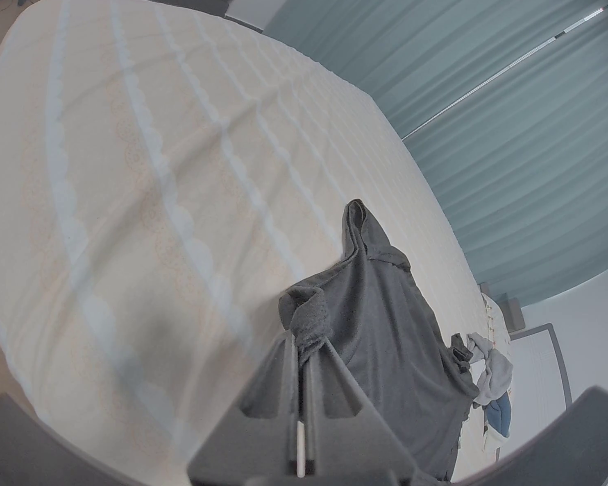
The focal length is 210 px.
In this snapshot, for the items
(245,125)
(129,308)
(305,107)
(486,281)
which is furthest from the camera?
(486,281)

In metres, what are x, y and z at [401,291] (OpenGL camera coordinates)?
(0.145, -0.074, -0.299)

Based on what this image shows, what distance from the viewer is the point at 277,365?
0.07m

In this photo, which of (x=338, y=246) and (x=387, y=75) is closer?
(x=338, y=246)

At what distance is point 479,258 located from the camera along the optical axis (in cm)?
134.6

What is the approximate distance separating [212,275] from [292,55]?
62.4 centimetres

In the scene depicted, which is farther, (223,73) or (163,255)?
(223,73)

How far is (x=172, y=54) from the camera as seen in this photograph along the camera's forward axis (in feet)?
0.57

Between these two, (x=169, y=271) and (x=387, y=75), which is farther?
(x=387, y=75)

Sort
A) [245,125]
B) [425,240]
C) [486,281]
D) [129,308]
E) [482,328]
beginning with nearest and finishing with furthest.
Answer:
[129,308] < [245,125] < [425,240] < [482,328] < [486,281]

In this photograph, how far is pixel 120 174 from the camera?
0.372 ft

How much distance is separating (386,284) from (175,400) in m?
0.26

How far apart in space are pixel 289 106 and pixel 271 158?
0.497 feet

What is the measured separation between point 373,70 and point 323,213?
5.164ft

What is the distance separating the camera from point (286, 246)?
0.651ft

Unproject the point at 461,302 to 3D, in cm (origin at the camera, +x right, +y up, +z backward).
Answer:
(55.3, -21.9, -63.7)

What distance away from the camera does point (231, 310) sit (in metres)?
0.14

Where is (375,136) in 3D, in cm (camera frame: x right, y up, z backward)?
(23.5, 34.5, -62.4)

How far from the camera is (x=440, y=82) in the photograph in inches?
39.69

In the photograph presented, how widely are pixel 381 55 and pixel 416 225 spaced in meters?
1.40

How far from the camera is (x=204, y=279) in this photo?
13.7 cm

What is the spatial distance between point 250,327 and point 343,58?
184.1 centimetres

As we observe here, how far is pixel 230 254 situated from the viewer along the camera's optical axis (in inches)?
6.21
